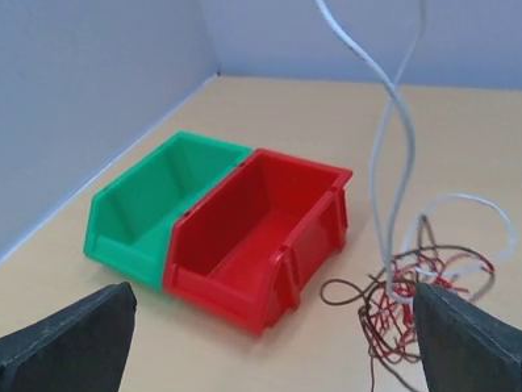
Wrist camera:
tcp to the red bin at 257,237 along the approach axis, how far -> The red bin at 257,237: 27.6cm.
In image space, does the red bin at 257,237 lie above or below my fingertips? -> The red bin at 257,237 appears above the fingertips in the shot.
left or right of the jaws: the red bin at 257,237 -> The red bin at 257,237? left.
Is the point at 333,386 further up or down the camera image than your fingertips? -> The point at 333,386 is further down in the camera image.
